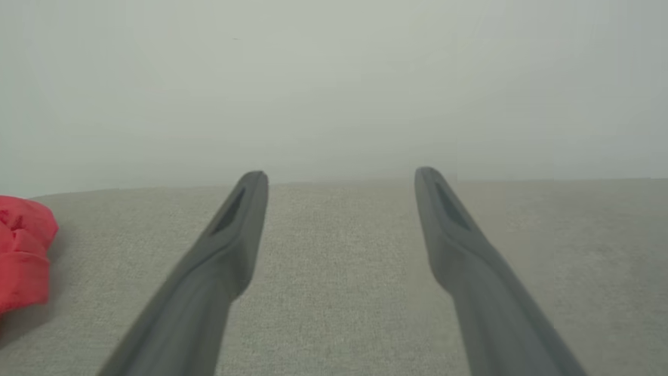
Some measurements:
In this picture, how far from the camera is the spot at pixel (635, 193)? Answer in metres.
0.460 metres
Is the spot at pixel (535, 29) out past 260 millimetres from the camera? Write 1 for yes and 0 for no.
1
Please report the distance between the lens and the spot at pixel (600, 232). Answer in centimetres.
38.0 centimetres
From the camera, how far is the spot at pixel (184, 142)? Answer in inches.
26.4 inches
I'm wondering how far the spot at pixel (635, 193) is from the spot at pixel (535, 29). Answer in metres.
0.299 metres
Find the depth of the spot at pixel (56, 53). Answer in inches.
23.4 inches
